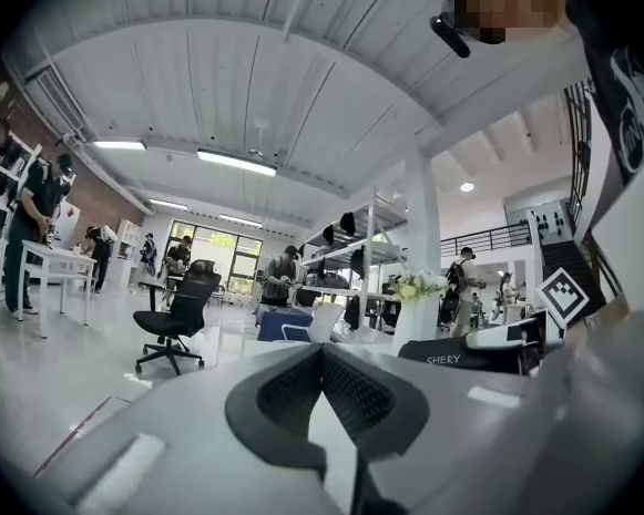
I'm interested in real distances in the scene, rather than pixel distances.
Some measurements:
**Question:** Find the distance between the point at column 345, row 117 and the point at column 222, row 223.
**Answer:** I get 456.8 cm.

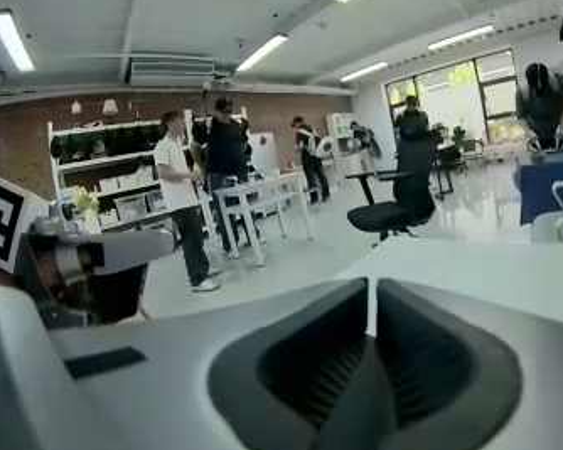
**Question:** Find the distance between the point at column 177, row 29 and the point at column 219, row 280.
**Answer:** I get 320.5 cm.

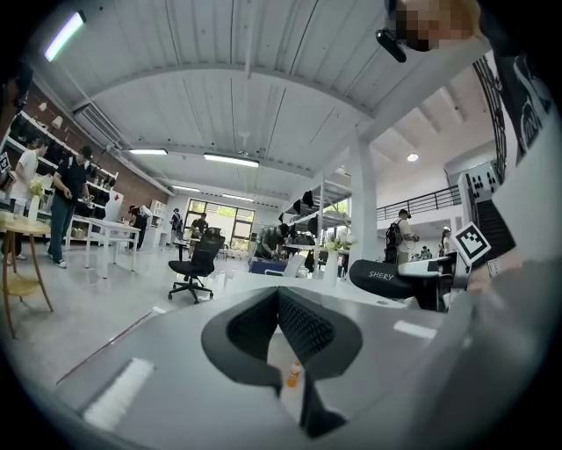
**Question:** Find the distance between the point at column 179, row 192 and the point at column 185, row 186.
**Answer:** I get 76.7 cm.

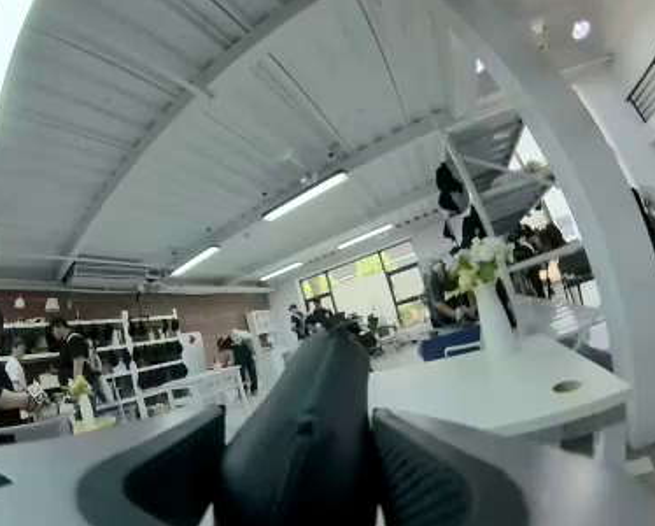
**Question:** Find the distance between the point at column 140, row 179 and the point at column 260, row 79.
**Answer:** I get 173.2 cm.

